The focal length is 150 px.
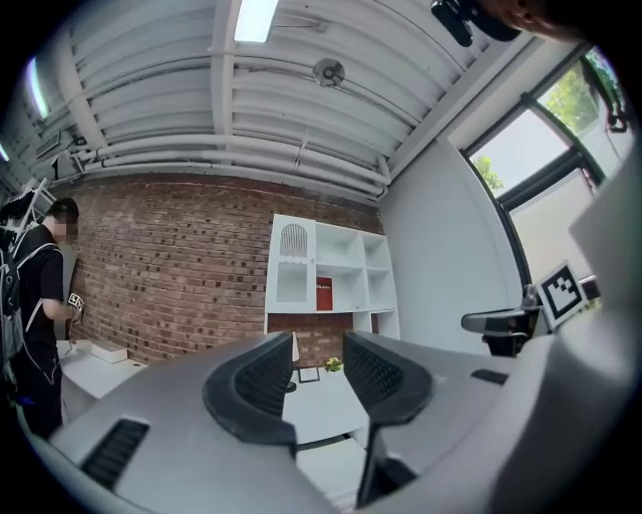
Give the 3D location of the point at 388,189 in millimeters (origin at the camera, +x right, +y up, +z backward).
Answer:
(920, 912, -1848)

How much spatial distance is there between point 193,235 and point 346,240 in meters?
1.376

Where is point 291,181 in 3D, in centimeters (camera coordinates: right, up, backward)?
(-32.4, 84.9, -158.4)

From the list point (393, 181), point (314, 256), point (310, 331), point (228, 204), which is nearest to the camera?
point (314, 256)

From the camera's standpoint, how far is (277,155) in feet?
4.388

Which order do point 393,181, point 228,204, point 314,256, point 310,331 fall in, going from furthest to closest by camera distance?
point 393,181, point 228,204, point 310,331, point 314,256

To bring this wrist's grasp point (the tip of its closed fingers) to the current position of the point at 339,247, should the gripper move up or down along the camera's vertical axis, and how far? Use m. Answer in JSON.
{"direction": "up", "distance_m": 0.143}

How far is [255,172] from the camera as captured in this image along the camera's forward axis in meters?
1.347

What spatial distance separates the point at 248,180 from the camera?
4.768ft

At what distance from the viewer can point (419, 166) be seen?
139.1 centimetres

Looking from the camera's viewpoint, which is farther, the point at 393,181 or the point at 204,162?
the point at 393,181

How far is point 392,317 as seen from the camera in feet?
3.786

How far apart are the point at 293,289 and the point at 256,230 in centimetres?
71.4

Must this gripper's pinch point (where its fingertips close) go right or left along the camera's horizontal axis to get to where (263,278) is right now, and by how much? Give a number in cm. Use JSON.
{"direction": "left", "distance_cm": 46.7}

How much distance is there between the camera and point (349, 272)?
1.259 meters

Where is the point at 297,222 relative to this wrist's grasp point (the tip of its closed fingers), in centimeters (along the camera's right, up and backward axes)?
(-17.2, 30.2, -95.9)

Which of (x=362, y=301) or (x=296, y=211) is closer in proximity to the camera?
(x=362, y=301)

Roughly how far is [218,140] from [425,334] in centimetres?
255.4

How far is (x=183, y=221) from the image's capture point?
1072mm

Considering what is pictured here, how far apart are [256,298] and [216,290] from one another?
1.047ft

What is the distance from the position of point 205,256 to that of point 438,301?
2.032 m

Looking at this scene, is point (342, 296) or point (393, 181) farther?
point (393, 181)

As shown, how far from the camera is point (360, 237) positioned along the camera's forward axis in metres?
1.262

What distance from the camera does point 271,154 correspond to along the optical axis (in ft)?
4.350

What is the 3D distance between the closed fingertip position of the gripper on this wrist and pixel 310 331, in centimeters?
118.1

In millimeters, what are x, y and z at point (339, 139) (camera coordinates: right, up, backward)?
(216, 1322, -1447)

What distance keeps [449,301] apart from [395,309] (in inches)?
19.34
